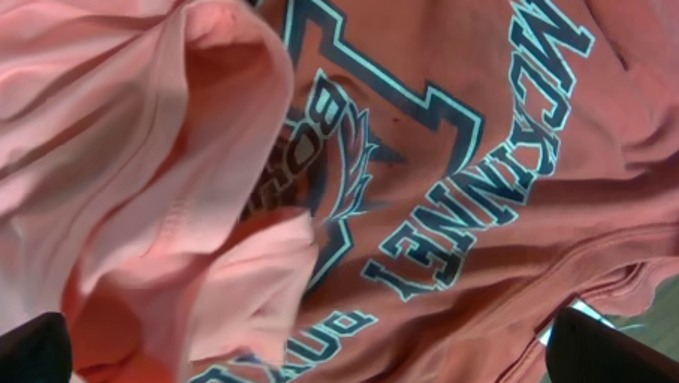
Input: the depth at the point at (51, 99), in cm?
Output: About 19.6 cm.
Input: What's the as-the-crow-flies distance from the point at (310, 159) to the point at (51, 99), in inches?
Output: The distance is about 4.5 in.
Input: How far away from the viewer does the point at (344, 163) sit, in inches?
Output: 9.0 in, roughly.
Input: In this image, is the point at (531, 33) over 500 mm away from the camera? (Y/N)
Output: N
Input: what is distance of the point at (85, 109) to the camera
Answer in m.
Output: It's about 0.200 m away.
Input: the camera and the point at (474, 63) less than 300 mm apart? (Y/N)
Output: Y
